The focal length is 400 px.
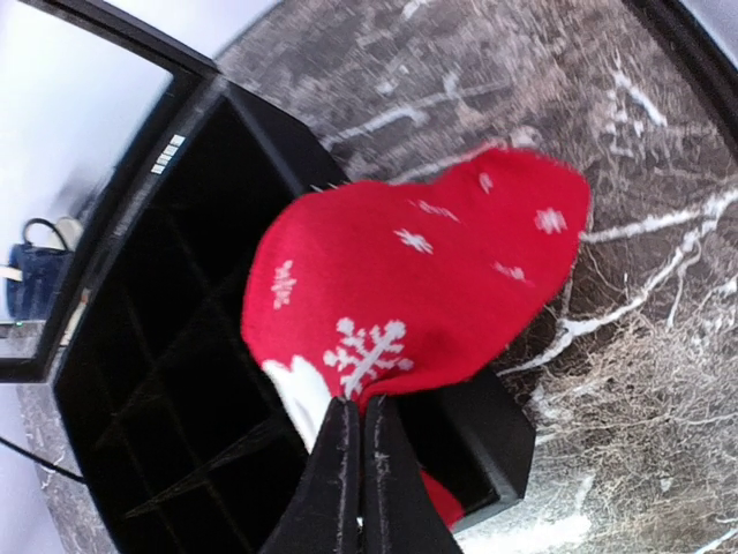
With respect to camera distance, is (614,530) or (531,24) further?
(531,24)

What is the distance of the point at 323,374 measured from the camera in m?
0.081

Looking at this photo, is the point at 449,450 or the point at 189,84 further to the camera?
the point at 189,84

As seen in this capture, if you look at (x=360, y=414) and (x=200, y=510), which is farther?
(x=200, y=510)

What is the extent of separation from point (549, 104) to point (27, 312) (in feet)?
1.690

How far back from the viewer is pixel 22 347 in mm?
294

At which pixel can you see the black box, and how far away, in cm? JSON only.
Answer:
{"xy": [173, 380], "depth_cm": 23.7}

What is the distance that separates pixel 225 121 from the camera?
201mm

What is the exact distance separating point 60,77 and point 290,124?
0.154 metres

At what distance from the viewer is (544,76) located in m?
0.185

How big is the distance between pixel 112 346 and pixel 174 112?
19.7cm

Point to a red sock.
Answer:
(427, 272)

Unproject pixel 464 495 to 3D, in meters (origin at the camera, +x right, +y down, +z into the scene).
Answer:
(0.039, 0.080, 0.127)

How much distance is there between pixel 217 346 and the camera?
0.709 feet

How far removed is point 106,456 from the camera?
0.289 metres

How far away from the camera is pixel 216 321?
0.215 m

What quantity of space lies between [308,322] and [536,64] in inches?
7.90

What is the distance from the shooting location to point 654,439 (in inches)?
5.94

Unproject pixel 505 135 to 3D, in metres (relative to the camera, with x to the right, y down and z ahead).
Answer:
(0.081, -0.077, 0.196)
